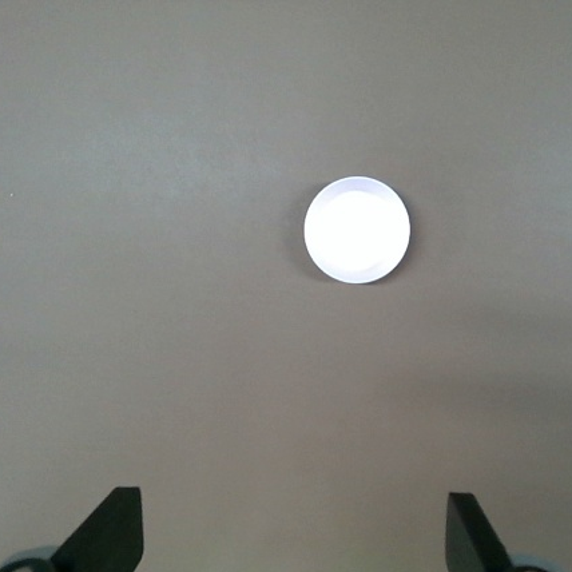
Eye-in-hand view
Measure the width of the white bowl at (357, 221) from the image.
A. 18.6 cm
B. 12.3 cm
B
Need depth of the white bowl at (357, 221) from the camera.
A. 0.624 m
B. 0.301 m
A
